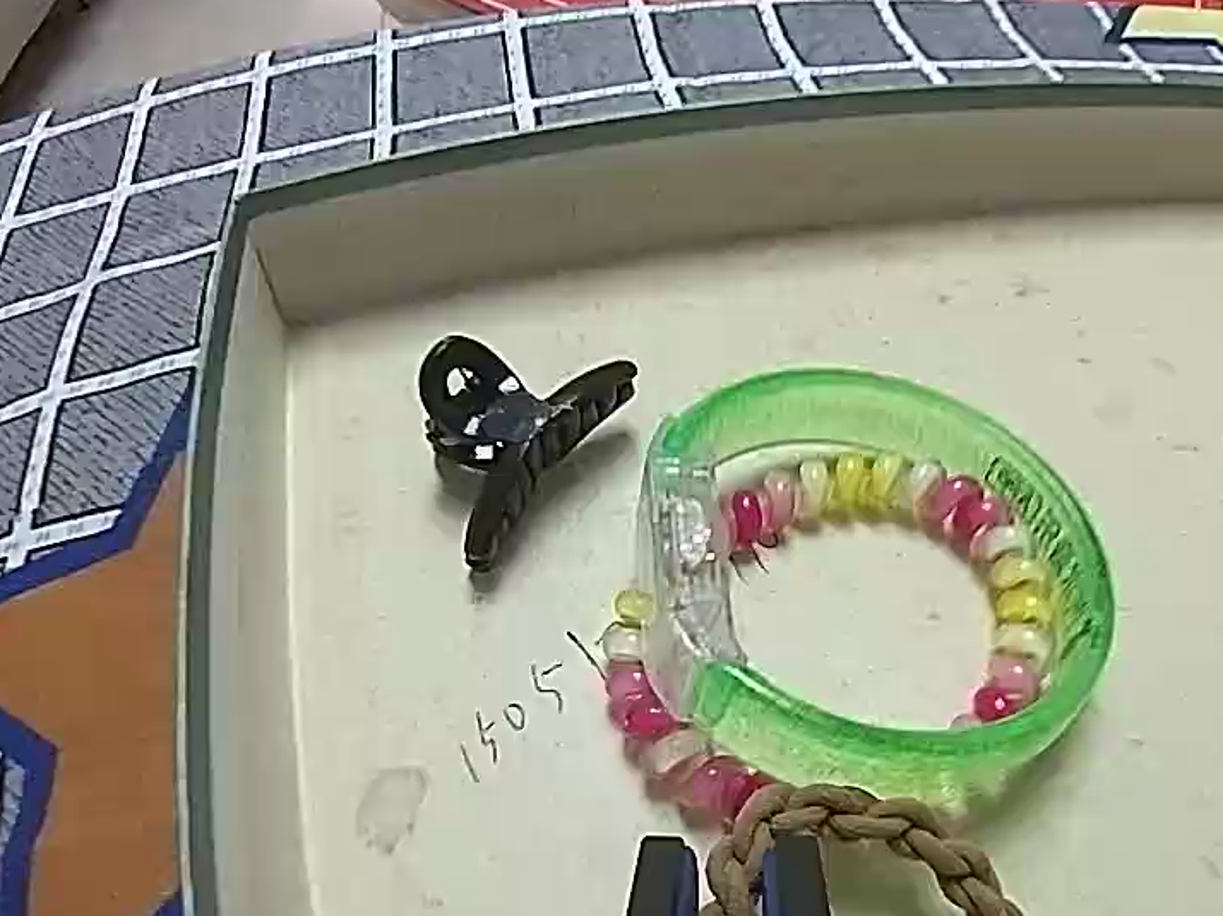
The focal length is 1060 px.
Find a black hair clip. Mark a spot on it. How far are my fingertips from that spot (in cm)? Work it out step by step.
Where the fingertips would meet: at (731, 874), depth ~ 13.1 cm
Black hair clip: at (507, 435), depth ~ 16.8 cm
Ahead = object depth - fingertip depth = 16.8 - 13.1 = 3.7 cm
Right of the fingertips ~ -3.6 cm
Down from the fingertips ~ -6.1 cm
Straight-line distance = sqrt(ahead**2 + right**2 + down**2) = sqrt(3.7**2 + (-3.6)**2 + (-6.1)**2) = 8.0 cm
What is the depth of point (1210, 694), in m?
0.162
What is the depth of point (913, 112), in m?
0.206
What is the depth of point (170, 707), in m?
0.159
